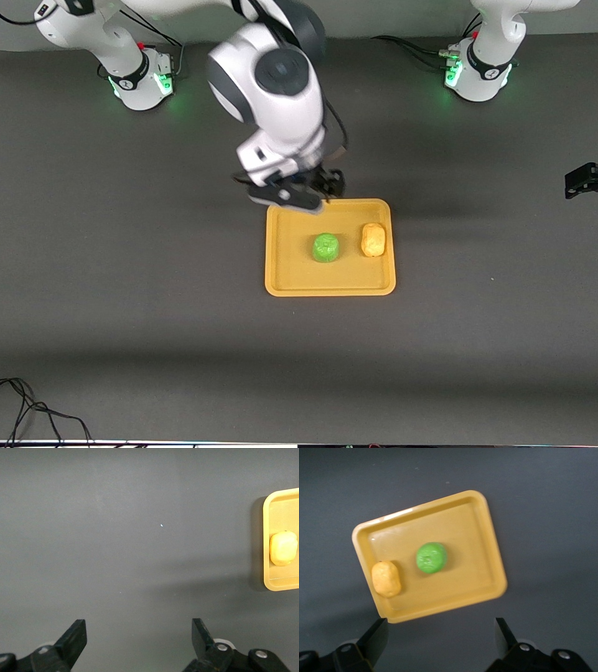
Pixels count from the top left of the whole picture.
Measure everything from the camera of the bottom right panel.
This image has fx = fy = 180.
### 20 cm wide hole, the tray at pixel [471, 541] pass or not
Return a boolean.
False

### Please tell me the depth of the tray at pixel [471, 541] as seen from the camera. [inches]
17.5

